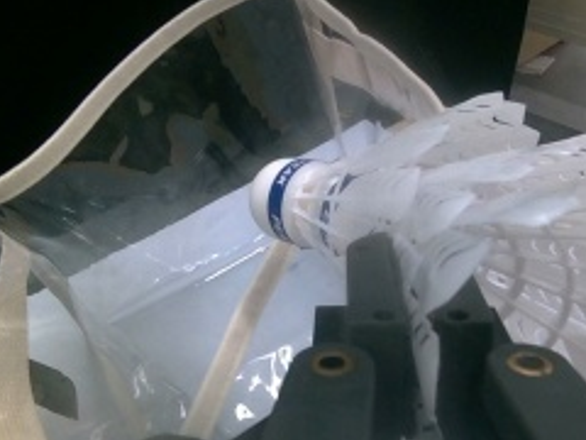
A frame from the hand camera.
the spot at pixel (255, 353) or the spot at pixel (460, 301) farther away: spot at pixel (255, 353)
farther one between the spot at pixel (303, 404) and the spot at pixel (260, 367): spot at pixel (260, 367)
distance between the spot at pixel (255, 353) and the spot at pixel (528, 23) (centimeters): 158.4
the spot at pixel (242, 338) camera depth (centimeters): 38.8
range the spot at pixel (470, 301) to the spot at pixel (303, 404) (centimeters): 3.5
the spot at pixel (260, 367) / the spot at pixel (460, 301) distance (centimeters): 30.1
